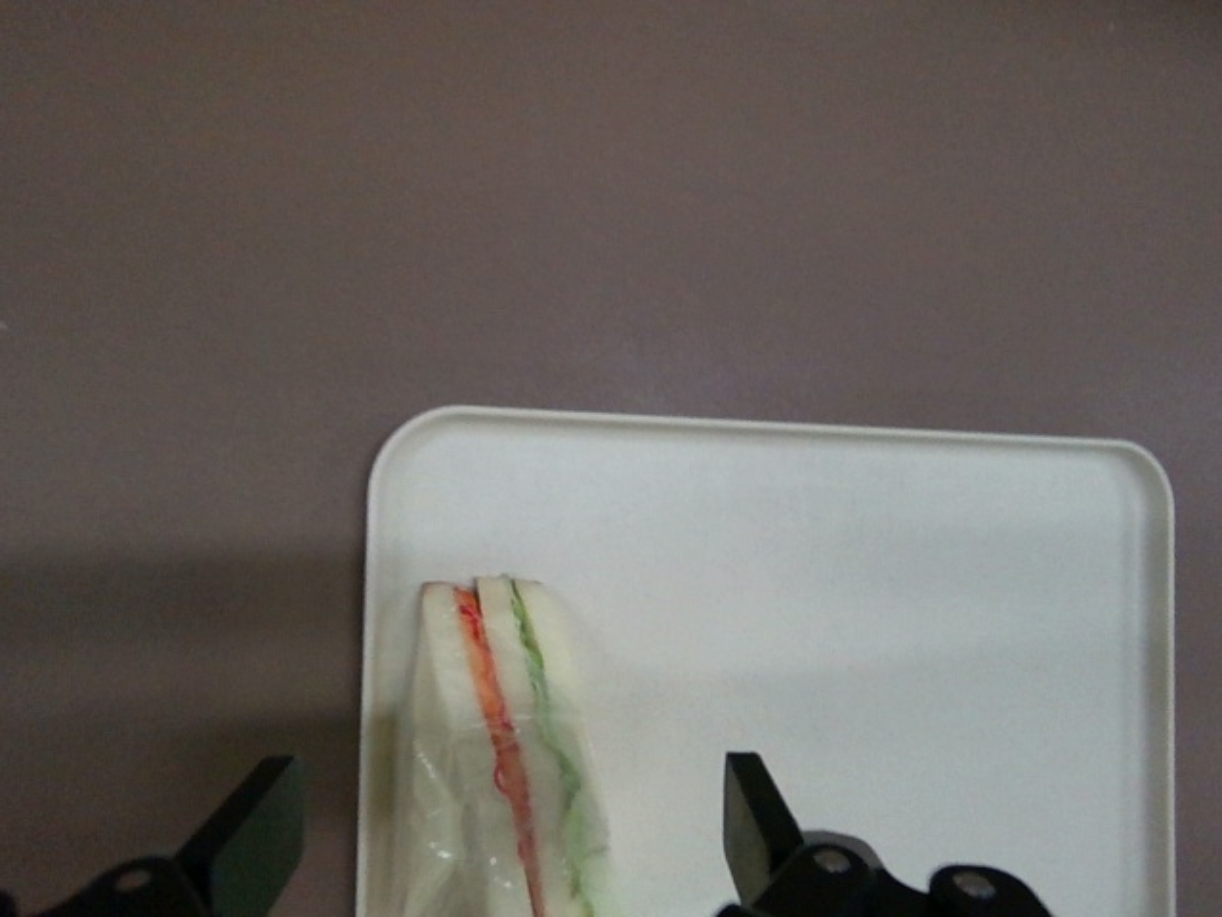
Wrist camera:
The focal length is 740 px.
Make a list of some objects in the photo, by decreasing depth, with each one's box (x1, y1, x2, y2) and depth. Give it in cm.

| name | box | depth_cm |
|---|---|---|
| white plastic tray | [357, 409, 1174, 917] | 31.8 |
| wrapped sandwich | [397, 577, 615, 917] | 22.9 |

